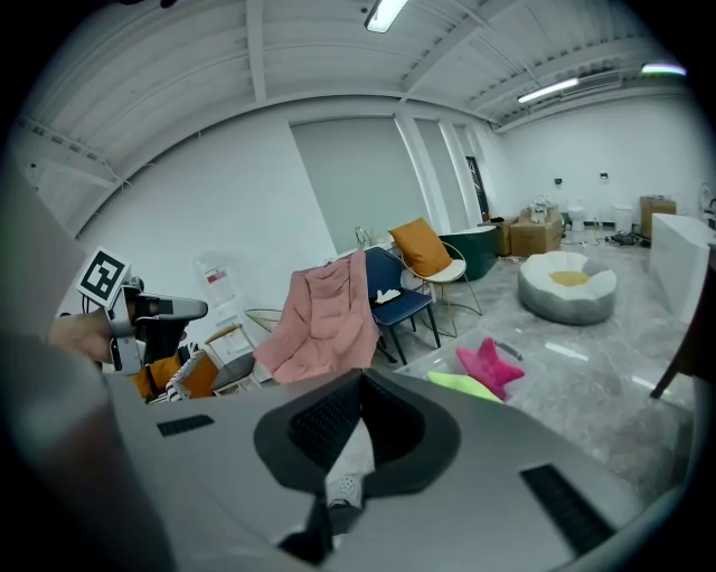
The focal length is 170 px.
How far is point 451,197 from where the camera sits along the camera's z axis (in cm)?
236.3

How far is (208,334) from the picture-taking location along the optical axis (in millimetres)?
1204

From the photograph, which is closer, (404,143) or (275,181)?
(275,181)

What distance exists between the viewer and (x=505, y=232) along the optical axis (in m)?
1.950

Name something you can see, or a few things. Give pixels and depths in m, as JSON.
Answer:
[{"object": "pink star pillow", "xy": [489, 368], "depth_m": 0.623}]

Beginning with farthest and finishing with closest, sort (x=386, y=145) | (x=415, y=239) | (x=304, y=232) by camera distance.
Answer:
(x=386, y=145) → (x=304, y=232) → (x=415, y=239)

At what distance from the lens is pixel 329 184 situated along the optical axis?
1714 mm

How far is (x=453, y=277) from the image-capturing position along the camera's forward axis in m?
1.166

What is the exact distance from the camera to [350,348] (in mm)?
665

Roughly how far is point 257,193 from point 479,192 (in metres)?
3.806

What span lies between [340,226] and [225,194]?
1248 mm

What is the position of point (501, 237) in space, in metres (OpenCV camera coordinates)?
(2.013, -0.739, 1.998)

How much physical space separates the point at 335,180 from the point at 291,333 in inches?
66.72

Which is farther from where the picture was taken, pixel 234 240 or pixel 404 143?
pixel 404 143

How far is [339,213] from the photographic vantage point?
1814 mm

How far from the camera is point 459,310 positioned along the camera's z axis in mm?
1493

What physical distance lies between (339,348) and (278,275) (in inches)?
50.04

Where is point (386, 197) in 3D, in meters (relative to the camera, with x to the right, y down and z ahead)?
(0.301, -1.174, 2.013)
